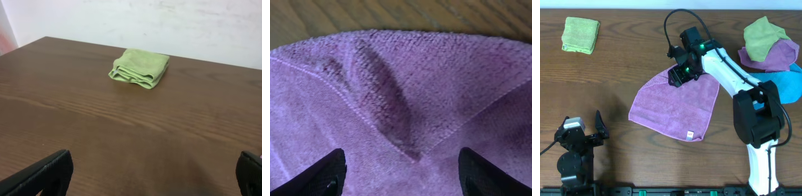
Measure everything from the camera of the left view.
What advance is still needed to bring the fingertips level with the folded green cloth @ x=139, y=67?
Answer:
37.4 cm.
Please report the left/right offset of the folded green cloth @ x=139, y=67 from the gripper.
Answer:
3.5 cm to the left.
